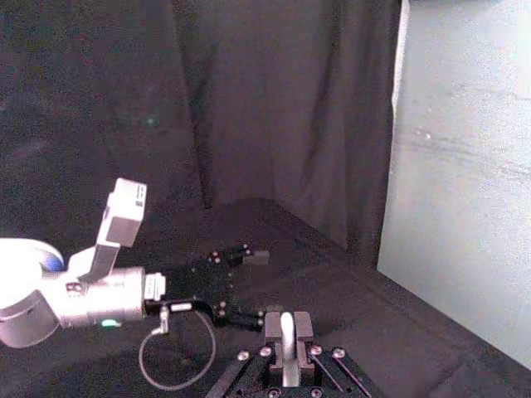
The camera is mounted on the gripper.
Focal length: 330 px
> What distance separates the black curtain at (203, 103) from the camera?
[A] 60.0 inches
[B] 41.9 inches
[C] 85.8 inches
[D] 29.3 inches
D
